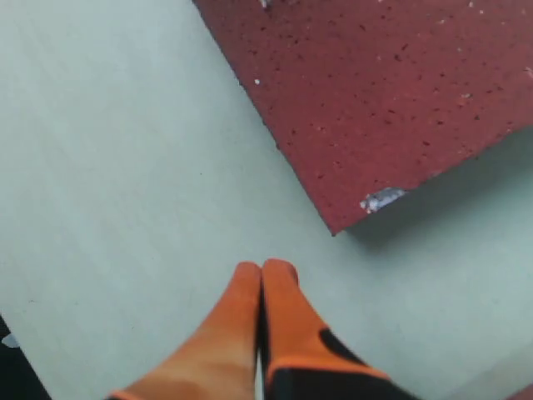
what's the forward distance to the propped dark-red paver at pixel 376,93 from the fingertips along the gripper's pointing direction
approx. 61 mm
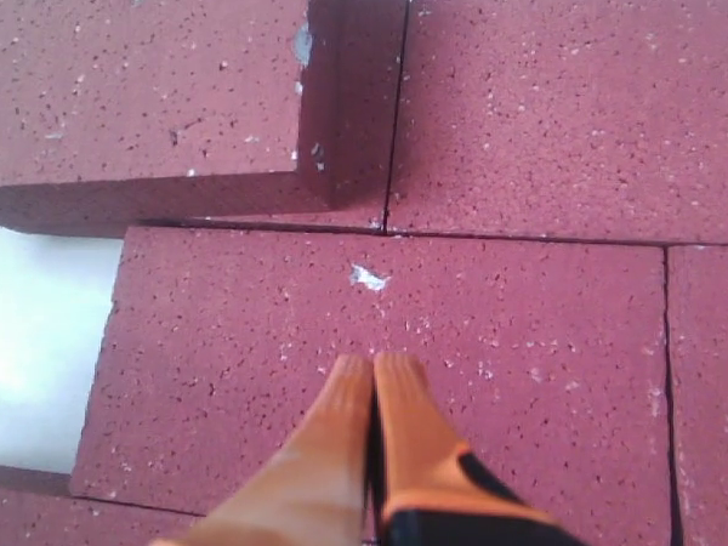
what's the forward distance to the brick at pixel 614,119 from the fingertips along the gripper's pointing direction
approx. 149 mm
